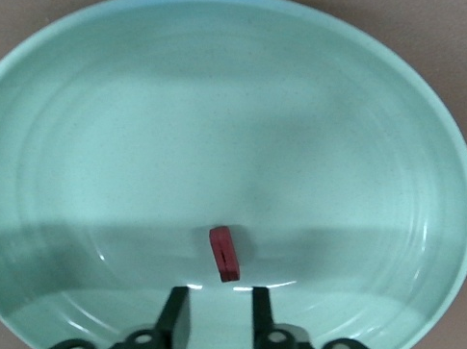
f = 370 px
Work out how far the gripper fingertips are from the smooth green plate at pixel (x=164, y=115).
8.8 cm
